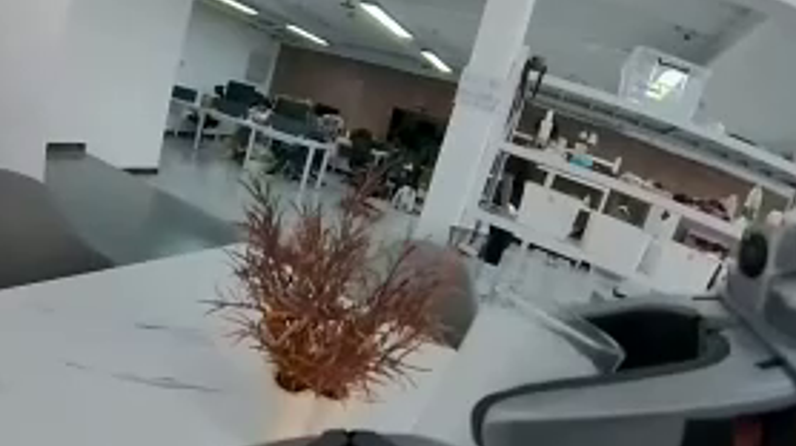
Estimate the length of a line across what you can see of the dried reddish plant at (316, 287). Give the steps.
Actual size ≈ 14.0 cm
Edge pixels: (251, 342), (372, 241)
Apparent size = √((372 - 251)² + (342 - 241)²) = 158 px
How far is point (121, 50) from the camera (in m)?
3.975
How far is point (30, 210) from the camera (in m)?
0.764
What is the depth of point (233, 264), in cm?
80.3
